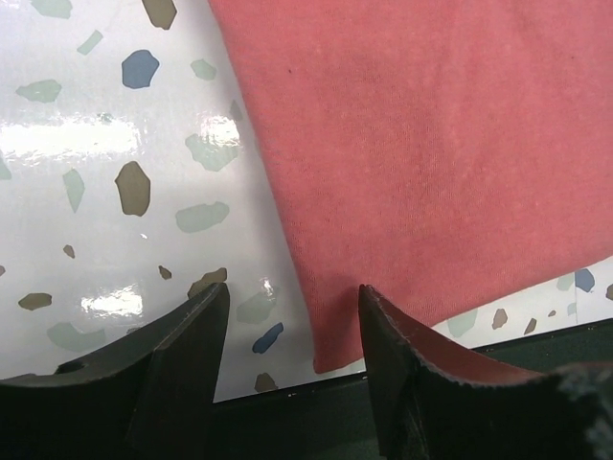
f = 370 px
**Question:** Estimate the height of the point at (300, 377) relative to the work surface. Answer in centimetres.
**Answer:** It's 0.0 centimeters up.

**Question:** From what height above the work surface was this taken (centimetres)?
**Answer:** The camera is at 15.5 centimeters.

